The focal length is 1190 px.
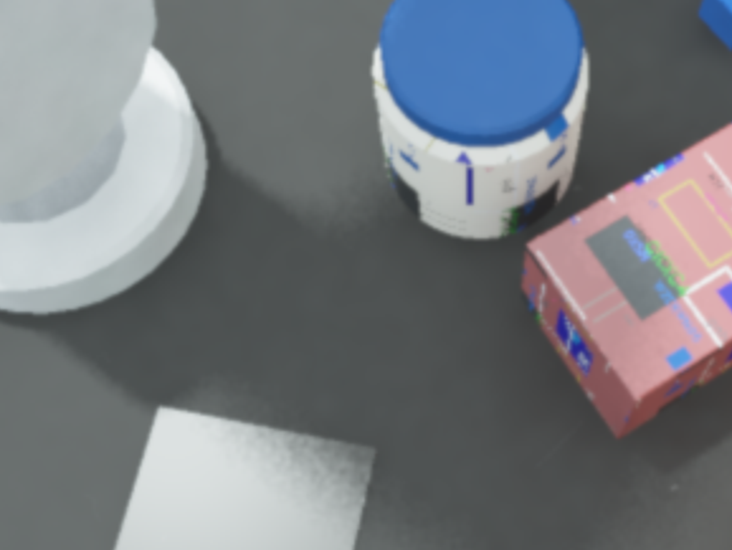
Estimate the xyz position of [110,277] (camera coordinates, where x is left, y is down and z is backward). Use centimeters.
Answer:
(10.5, 0.1, -51.4)

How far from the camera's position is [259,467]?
496 mm

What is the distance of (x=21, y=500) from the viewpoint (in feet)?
1.649

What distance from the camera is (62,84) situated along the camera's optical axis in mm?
420

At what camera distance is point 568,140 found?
1.553ft

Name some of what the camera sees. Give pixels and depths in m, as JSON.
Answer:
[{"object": "jar", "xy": [479, 97], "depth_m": 0.444}, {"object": "tile", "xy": [236, 543], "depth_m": 0.486}, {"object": "box", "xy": [700, 264], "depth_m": 0.449}]

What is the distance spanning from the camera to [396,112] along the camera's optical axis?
0.464 m

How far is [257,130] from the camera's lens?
55.7 cm

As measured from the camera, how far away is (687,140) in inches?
21.17

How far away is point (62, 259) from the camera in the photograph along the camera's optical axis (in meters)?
0.502
